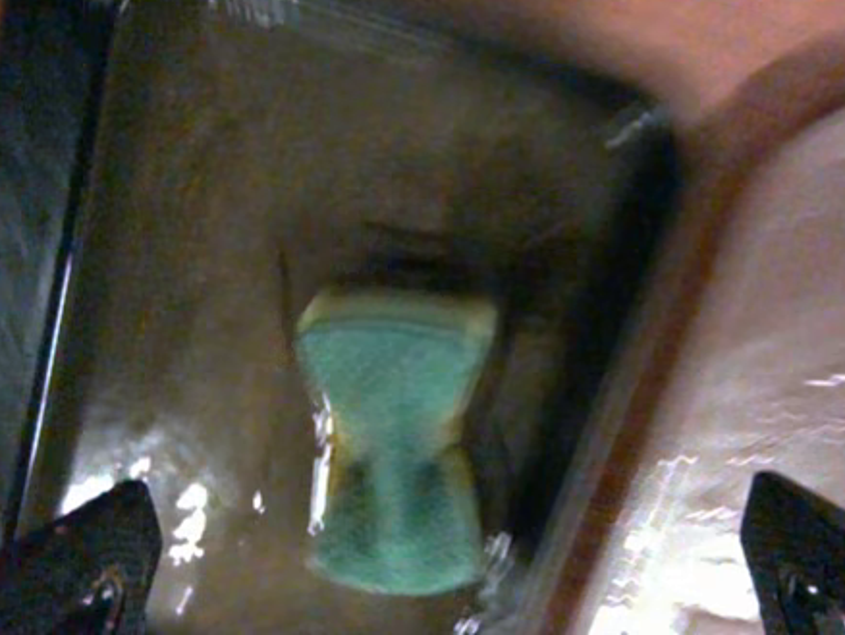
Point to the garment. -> I don't see any garment in this image.
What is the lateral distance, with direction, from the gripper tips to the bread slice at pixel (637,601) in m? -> I can't tell, because I don't see any bread slice.
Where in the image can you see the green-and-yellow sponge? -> (396,431)
